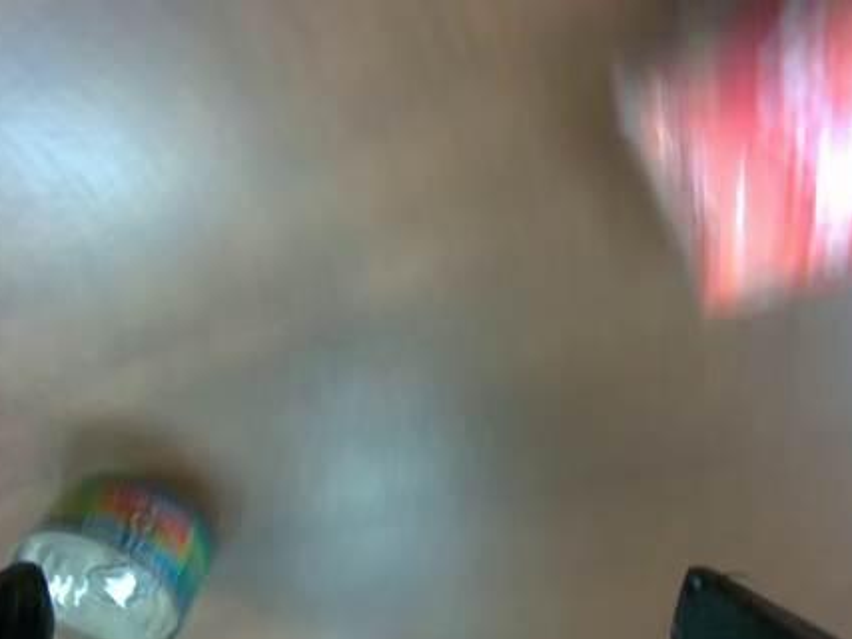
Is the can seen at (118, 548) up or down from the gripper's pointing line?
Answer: down
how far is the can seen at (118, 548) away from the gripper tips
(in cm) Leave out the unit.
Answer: 18.0
